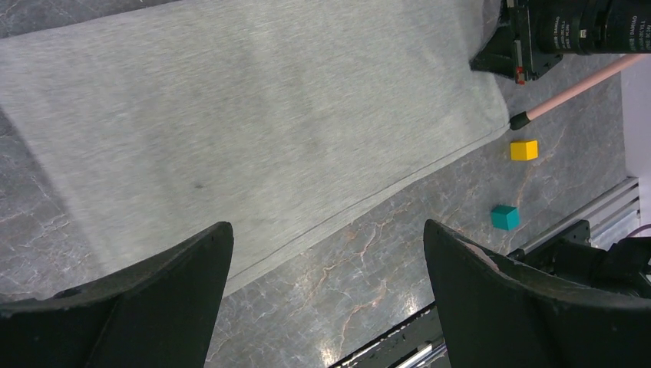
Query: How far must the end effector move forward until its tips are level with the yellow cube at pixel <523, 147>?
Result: 25.4 cm
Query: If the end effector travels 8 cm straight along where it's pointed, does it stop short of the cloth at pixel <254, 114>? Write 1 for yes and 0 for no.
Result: 1
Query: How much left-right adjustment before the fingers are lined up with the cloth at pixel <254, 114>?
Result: left 6.7 cm
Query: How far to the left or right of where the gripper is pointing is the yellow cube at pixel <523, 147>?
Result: right 27.5 cm
